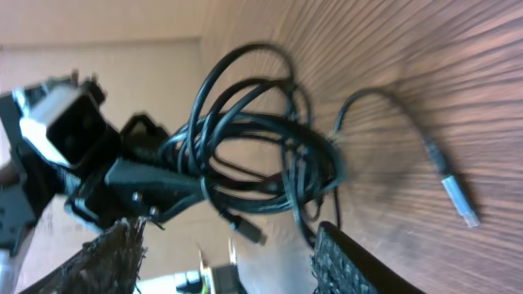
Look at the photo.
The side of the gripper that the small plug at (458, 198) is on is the right.
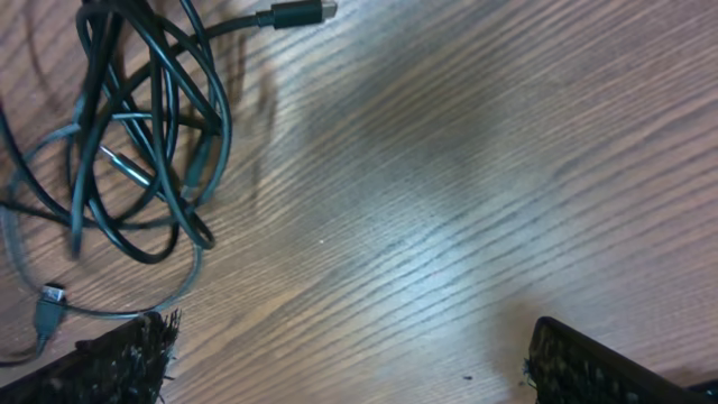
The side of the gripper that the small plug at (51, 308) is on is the left.
